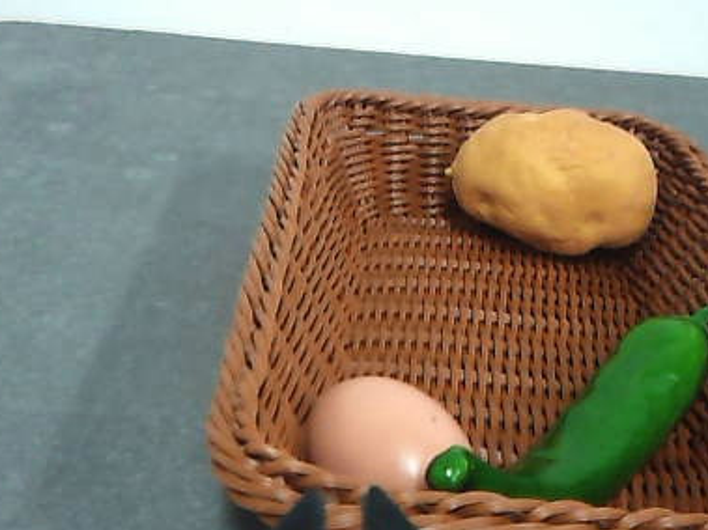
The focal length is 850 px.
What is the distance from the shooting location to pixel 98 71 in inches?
24.28

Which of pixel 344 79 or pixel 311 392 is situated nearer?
pixel 311 392

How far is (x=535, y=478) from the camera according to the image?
0.238 m

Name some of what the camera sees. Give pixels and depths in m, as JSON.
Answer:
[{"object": "green pepper", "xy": [611, 418], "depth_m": 0.270}, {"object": "orange rounded fruit", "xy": [553, 180], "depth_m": 0.377}]

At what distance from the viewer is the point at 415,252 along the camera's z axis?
40.6cm

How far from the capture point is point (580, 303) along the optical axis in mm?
381

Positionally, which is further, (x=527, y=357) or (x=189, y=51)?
(x=189, y=51)

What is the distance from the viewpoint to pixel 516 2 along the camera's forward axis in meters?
0.710

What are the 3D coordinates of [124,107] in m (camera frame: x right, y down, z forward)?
(-0.151, -0.103, 0.563)

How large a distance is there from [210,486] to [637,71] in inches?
23.42

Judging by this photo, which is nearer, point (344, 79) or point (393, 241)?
point (393, 241)

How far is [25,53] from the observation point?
2.097 ft

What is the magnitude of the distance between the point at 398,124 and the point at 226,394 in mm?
246

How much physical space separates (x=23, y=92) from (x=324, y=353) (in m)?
0.365

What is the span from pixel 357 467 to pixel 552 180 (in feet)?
0.635

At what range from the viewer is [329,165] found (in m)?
0.412

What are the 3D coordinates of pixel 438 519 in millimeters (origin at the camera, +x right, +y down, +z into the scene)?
(20, 60, 195)

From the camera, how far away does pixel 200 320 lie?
36.0 centimetres
